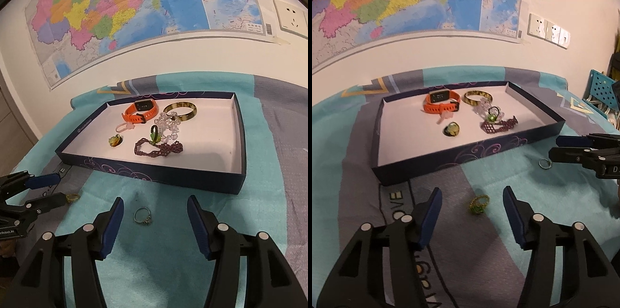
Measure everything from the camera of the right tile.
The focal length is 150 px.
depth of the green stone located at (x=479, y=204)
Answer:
about 13.4cm
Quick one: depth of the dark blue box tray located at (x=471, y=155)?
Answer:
about 16.8cm
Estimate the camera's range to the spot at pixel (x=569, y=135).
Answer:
about 23.4cm
